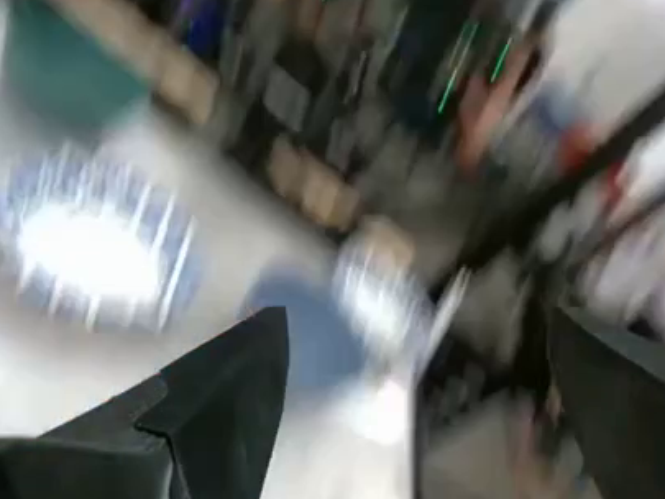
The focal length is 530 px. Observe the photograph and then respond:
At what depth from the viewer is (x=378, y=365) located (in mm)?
705

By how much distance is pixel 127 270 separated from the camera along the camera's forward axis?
509mm

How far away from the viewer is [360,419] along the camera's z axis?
0.61 meters

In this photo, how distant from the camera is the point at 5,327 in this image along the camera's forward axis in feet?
1.31

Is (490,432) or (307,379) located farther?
(490,432)

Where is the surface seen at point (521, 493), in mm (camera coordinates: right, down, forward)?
(874, 1126, 2405)

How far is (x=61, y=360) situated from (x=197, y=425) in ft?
1.31

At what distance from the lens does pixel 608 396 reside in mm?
81

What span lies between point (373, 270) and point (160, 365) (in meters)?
0.42

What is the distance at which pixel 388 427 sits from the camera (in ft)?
2.08

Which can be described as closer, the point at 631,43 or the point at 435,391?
the point at 435,391

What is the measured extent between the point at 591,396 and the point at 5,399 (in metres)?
0.39

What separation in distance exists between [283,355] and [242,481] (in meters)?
0.03

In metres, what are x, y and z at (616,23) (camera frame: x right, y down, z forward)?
(1.568, -1.246, 2.789)

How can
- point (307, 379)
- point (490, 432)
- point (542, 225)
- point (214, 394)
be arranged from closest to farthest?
point (214, 394) < point (307, 379) < point (542, 225) < point (490, 432)

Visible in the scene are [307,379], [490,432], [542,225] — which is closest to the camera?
[307,379]

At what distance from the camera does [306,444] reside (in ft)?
1.73

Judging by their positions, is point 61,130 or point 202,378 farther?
point 61,130

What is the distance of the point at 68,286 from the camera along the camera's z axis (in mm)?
454

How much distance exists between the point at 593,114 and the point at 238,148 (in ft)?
9.48

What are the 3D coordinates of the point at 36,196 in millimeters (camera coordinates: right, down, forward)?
(-254, -46, 474)

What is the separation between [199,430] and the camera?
67 millimetres

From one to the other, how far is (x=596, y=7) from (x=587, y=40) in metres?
0.17
